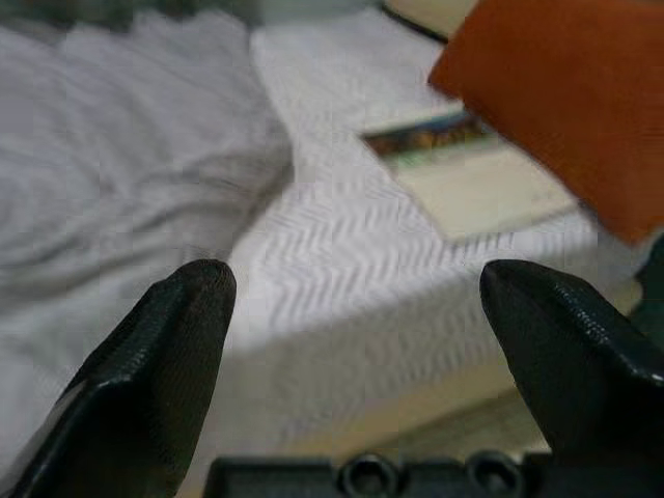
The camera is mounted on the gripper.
Query: the surface at (x=17, y=316) or the surface at (x=46, y=212) nearer to camera
Result: The surface at (x=17, y=316)
Query: the surface at (x=62, y=245) or the surface at (x=288, y=99) nearer to camera
Result: The surface at (x=62, y=245)
Query: Tell me the distance from the viewpoint to the surface at (x=521, y=354).
Result: 8.6 centimeters
Query: Estimate how far from the lens the surface at (x=173, y=303) is.
Result: 7.4 centimeters
Query: How much is the distance from the surface at (x=62, y=245) to the surface at (x=154, y=220)?
Result: 7.5 centimeters
Query: I'd like the distance from the camera to the surface at (x=154, y=220).
Result: 38.1 centimeters
Query: How far apart are the surface at (x=173, y=303) and the surface at (x=288, y=99) in real space, point to point?
Result: 74.6 centimeters
